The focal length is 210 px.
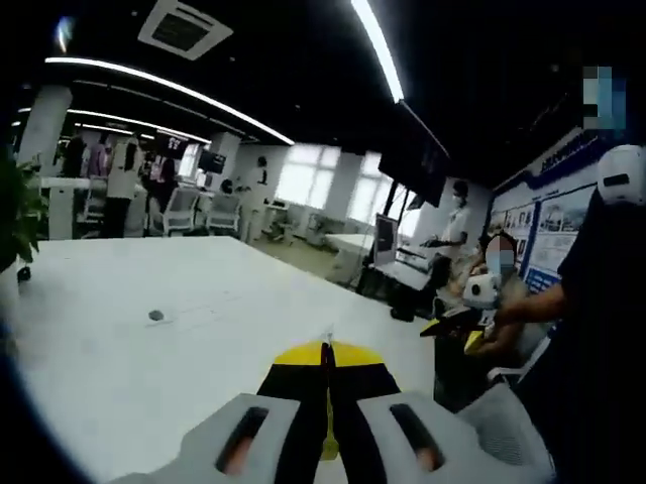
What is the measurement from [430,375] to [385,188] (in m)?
4.78

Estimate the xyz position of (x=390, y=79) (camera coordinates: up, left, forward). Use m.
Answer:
(1.671, -0.646, 1.645)

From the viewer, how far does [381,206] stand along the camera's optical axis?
480.1 centimetres

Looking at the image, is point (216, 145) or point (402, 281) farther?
point (216, 145)

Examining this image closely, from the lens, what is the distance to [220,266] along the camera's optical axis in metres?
0.74

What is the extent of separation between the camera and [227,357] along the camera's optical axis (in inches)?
13.37

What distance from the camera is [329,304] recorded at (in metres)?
0.72

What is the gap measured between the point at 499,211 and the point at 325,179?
160.10 inches

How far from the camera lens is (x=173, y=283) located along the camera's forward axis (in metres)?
0.50

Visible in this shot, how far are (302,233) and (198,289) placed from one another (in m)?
4.81

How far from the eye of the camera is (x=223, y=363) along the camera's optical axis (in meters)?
0.32

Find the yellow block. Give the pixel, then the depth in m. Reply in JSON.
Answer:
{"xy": [351, 354], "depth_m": 0.090}

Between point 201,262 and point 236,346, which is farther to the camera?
point 201,262

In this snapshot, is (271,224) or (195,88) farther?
(271,224)

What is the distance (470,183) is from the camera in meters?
3.80

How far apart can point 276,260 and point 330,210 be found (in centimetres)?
429.4

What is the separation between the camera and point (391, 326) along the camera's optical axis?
2.139 feet

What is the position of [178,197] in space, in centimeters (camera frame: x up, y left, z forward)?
(53.2, 173.9, 202.5)
